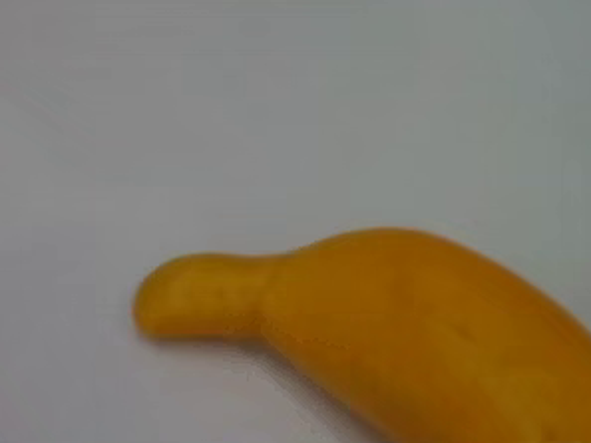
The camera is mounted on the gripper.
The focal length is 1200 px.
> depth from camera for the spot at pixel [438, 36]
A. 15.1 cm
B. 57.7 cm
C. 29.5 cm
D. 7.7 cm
C.
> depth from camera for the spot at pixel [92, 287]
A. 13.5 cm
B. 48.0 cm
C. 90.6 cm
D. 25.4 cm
D.
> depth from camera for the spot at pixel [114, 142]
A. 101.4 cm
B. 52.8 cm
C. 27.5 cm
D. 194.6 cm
C.
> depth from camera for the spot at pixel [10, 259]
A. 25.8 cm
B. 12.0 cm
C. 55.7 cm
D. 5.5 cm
A.
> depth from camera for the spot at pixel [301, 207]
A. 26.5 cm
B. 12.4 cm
A.
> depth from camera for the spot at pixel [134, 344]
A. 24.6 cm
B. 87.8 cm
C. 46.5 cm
A.
